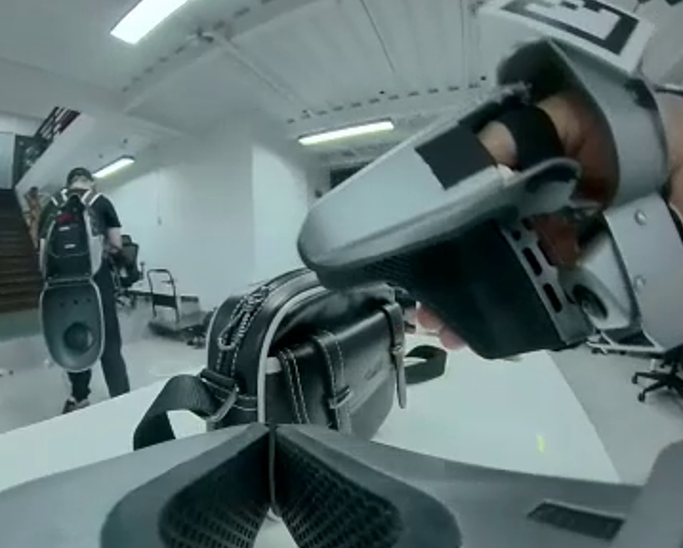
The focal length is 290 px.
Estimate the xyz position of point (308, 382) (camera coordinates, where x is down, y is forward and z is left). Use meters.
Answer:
(0.068, 0.174, 0.019)

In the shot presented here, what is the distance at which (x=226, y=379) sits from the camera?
149 millimetres

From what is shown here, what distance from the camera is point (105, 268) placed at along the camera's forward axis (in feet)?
3.884

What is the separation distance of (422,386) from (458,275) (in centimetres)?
36.2

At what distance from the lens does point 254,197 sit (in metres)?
3.159

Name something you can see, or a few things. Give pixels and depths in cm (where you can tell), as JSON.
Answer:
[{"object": "backpack", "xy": [73, 274]}, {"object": "bag", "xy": [300, 350], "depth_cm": 17.3}]

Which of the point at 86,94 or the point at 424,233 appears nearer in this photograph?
the point at 424,233

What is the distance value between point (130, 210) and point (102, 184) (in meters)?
1.023

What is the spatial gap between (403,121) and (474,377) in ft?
12.786

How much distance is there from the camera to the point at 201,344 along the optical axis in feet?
8.435

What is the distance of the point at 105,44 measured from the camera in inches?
57.34

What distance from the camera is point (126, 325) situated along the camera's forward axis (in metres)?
2.610

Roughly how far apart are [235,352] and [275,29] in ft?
8.746

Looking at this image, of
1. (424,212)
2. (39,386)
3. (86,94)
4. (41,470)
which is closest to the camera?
(424,212)

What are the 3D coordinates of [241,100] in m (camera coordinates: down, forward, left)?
(-1.999, 2.867, 1.040)

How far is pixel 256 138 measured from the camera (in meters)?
3.181

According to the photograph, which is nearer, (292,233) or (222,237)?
(222,237)

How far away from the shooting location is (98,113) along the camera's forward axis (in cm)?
202.3
